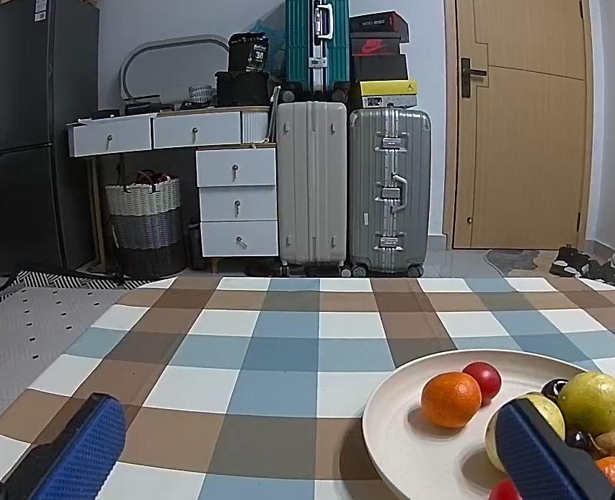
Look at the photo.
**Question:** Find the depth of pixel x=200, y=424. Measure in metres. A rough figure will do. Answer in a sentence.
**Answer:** In this image, the depth of pixel x=200, y=424 is roughly 0.3 metres.

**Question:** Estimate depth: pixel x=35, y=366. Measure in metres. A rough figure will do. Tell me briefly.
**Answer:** The depth of pixel x=35, y=366 is 1.3 metres.

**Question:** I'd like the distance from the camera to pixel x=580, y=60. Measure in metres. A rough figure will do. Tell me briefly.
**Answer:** The z-distance from the camera to pixel x=580, y=60 is 2.7 metres.

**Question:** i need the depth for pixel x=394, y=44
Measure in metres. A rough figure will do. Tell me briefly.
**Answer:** The depth at pixel x=394, y=44 is 2.3 metres.

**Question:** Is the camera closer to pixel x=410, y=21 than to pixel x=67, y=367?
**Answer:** no

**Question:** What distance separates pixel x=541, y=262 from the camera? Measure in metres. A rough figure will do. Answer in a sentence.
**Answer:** Relative to the camera, pixel x=541, y=262 sits at a depth of 2.6 metres.

